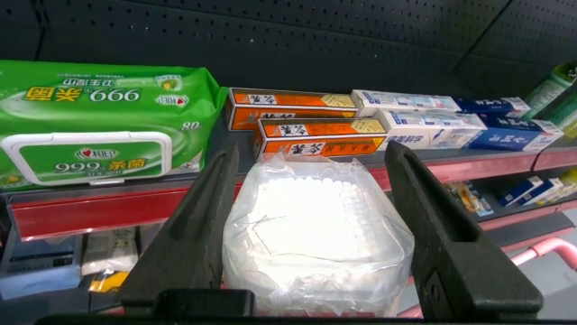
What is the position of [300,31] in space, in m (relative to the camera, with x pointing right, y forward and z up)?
(0.026, 0.558, 0.247)

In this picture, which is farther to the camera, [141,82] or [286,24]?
[286,24]

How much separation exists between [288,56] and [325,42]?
0.268 feet

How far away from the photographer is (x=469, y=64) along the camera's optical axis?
77.0cm

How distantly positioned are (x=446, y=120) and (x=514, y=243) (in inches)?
52.07

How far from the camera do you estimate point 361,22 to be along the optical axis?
584 mm

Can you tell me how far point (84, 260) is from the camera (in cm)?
58.5

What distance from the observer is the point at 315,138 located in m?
0.37

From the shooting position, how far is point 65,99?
0.23 m

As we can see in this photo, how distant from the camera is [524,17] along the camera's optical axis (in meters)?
0.71

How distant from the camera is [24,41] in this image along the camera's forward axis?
0.40 m

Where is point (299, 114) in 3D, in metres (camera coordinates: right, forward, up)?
(0.018, 0.401, 0.065)

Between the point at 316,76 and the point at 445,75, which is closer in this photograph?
the point at 316,76

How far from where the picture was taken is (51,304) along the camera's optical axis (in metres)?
0.56

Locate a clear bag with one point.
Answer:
[315,244]

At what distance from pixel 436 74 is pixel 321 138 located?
515 millimetres

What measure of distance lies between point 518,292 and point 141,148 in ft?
0.86

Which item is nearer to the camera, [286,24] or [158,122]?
[158,122]
